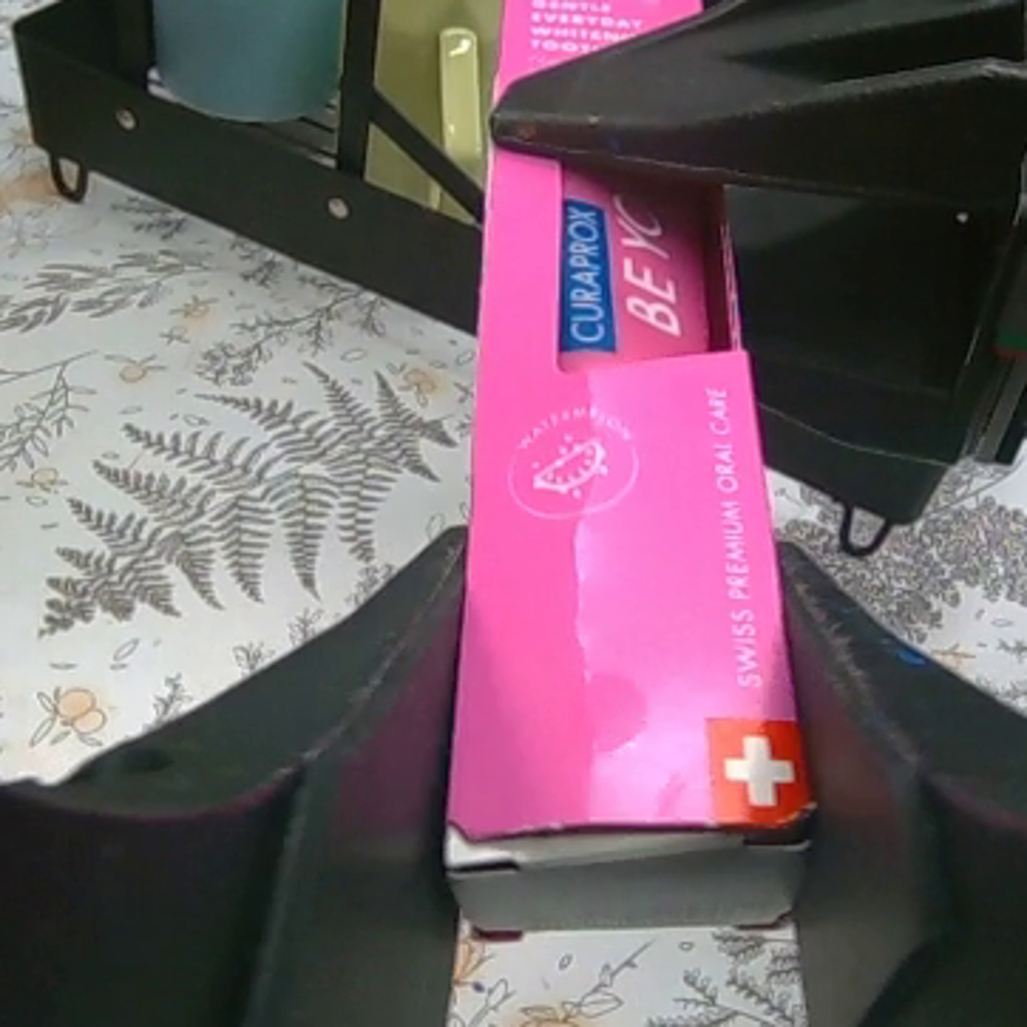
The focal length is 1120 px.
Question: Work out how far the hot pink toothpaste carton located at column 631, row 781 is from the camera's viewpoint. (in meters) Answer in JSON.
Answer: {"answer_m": 0.106}

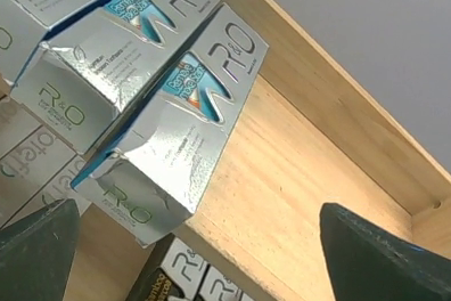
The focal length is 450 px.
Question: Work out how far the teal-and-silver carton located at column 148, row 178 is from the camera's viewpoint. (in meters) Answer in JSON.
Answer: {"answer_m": 0.192}

